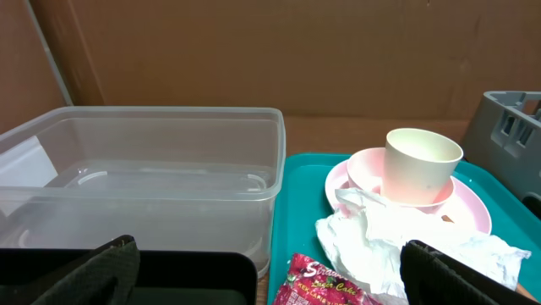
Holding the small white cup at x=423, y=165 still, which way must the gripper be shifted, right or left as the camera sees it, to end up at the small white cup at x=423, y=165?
right
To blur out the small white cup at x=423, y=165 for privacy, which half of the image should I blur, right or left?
right
